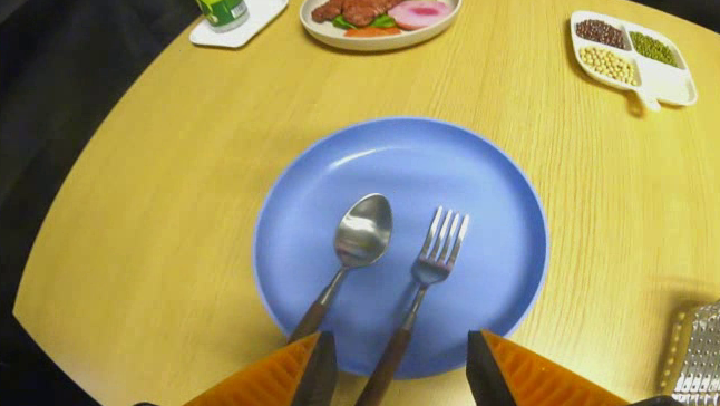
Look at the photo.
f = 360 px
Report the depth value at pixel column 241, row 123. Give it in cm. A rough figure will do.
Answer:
approximately 36cm
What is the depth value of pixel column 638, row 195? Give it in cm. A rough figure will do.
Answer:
approximately 24cm
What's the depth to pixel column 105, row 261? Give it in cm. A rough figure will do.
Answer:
approximately 31cm
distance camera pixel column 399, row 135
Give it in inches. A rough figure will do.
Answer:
approximately 11in
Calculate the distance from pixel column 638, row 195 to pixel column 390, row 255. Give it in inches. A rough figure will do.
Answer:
approximately 8in
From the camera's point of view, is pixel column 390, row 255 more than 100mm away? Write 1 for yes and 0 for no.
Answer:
1
